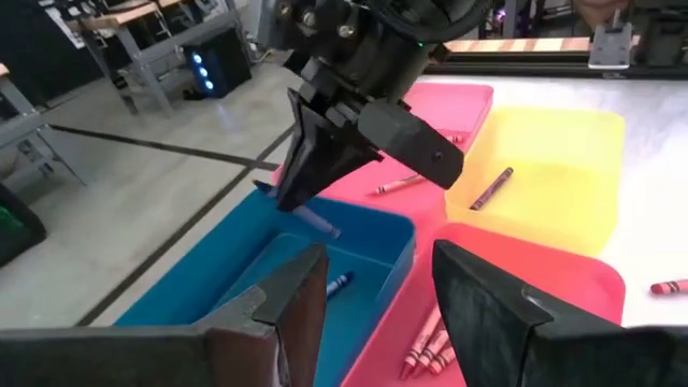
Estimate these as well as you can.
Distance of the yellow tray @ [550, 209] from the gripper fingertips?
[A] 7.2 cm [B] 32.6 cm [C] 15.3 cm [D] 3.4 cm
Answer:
B
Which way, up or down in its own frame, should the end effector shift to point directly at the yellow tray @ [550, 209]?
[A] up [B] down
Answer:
B
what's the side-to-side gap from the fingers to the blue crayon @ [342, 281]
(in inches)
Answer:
0.6 in to the left.
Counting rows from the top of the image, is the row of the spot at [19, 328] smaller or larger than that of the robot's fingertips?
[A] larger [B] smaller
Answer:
A
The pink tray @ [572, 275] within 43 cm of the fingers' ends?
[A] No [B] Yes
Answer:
B
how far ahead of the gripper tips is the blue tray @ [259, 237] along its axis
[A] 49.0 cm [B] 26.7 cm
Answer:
B
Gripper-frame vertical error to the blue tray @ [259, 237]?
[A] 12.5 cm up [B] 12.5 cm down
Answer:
B
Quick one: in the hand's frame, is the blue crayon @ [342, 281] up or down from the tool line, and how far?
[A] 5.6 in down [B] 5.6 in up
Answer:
A
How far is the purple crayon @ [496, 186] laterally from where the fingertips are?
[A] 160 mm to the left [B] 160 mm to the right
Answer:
B
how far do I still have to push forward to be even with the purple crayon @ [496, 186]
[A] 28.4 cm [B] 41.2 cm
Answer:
A
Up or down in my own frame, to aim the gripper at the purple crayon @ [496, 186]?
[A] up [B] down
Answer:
B
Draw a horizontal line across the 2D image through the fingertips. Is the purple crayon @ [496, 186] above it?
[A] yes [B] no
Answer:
A
